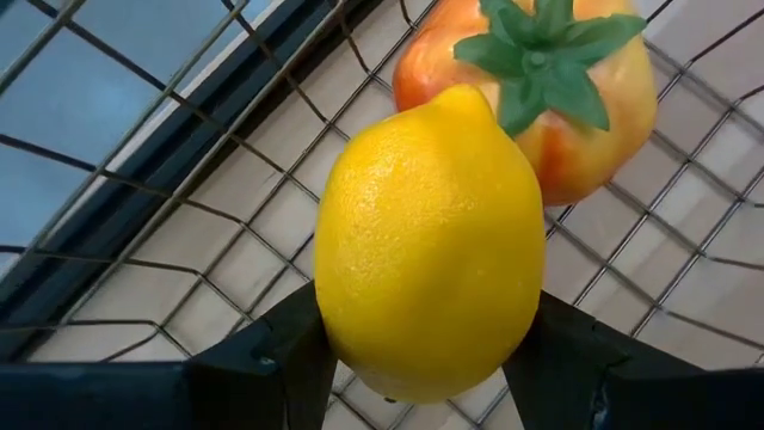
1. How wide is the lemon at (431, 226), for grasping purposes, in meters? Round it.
0.05m.
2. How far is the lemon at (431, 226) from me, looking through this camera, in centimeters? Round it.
7cm.
